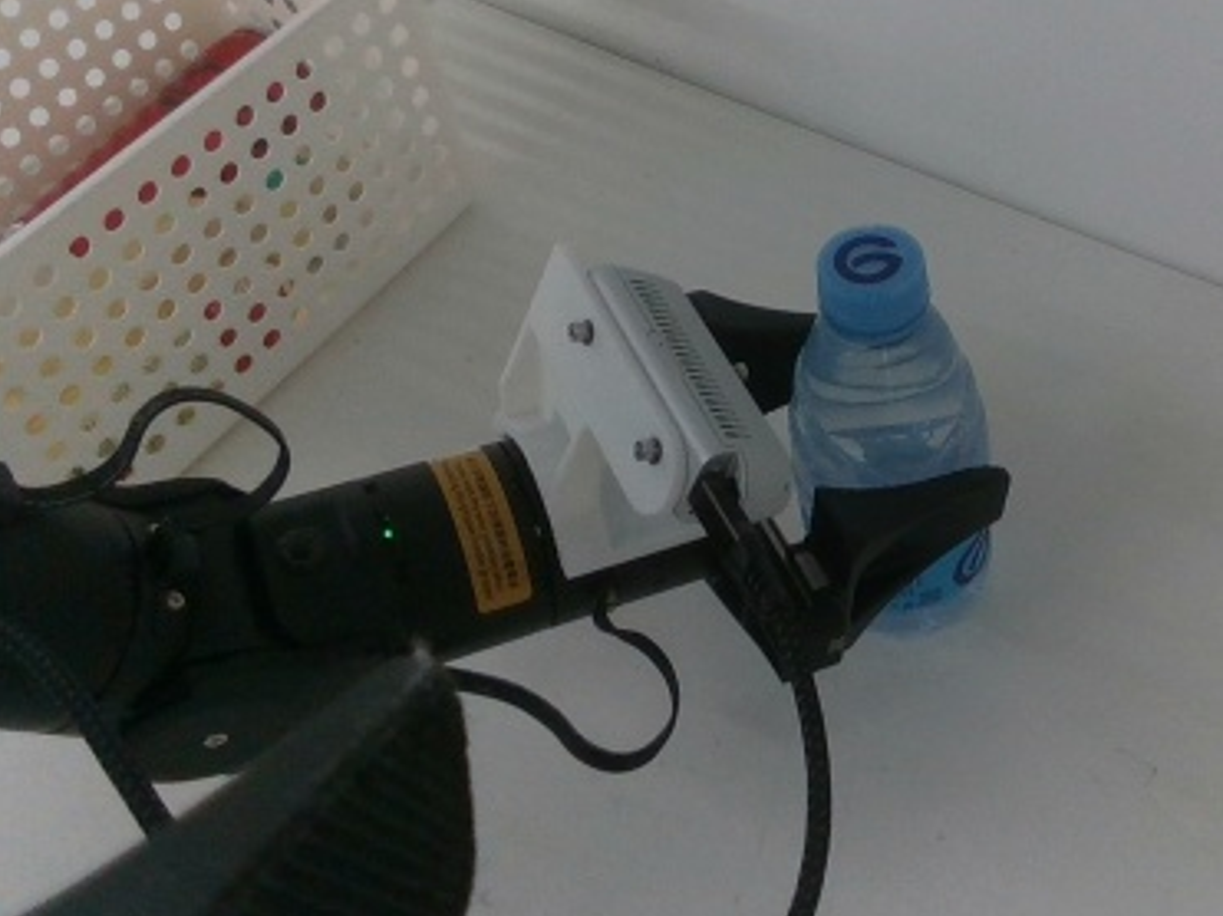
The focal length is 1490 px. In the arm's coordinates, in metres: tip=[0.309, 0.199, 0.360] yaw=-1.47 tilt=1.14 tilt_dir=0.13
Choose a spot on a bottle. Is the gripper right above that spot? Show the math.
Bottle: at (885, 410)
Spot straight below the gripper: below the picture
Offset right in the picture ~ -0.009 m
Offset up in the picture ~ 0.243 m
Picture right, in the arm's axes = (cos(yaw), sin(yaw)) = (cos(-1.47), sin(-1.47)) = (0.101, -0.995)
Picture up, in the arm's axes = (-sin(yaw), cos(yaw)) = (0.995, 0.101)
Move = offset right * picture right + offset up * picture up = -0.009 * (0.101, -0.995) + 0.243 * (0.995, 0.101) = (0.241, 0.033) m
New position = tip + move = (0.309, 0.199) + (0.241, 0.033) = (0.550, 0.232) m
Distance to move = sqrt(0.241**2 + 0.033**2) = 0.243 m
Lined up (within 0.02 m)? 0.243 >= 0.02, so no
